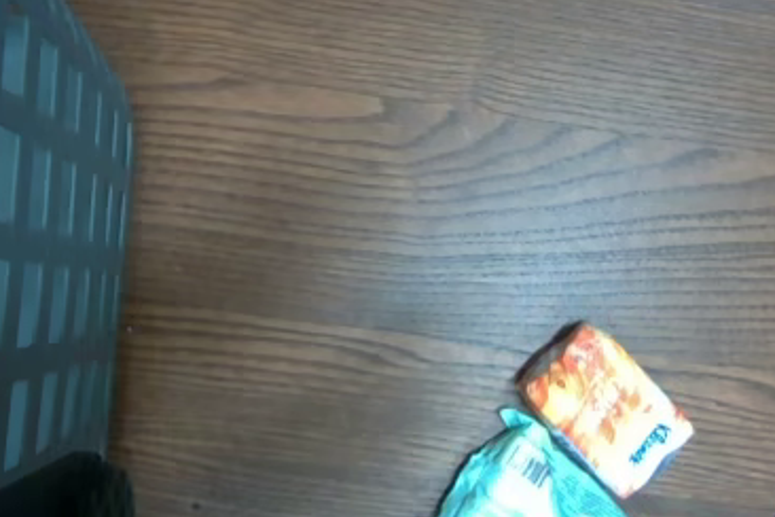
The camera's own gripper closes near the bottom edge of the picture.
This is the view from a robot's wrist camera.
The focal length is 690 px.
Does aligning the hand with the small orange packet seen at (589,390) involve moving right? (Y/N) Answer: Y
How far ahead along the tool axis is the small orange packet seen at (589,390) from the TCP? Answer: 20.3 cm
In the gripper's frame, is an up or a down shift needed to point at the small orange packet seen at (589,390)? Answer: down
